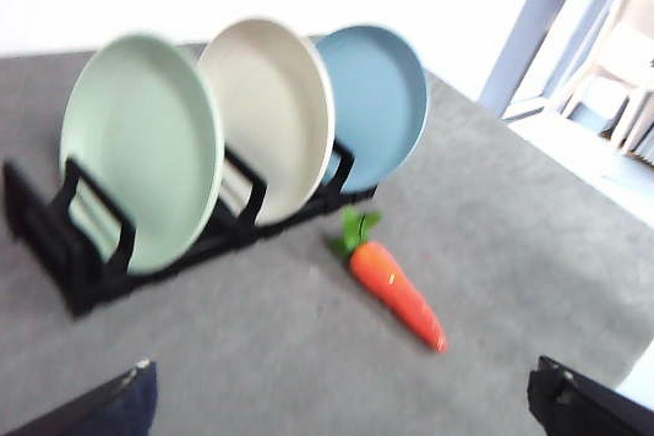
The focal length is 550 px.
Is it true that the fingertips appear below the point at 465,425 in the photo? No.
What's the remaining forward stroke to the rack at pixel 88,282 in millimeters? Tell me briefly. About 321 millimeters along the axis.
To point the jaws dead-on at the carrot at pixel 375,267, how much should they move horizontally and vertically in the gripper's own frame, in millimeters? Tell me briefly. It's 29 millimeters right and 132 millimeters down.
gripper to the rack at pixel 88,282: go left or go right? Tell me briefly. Should be left.
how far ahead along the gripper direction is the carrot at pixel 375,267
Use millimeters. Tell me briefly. Looks like 424 millimeters.
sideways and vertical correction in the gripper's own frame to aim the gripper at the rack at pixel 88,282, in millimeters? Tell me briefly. Go 217 millimeters left and 106 millimeters down.
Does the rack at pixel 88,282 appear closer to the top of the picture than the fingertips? Yes.
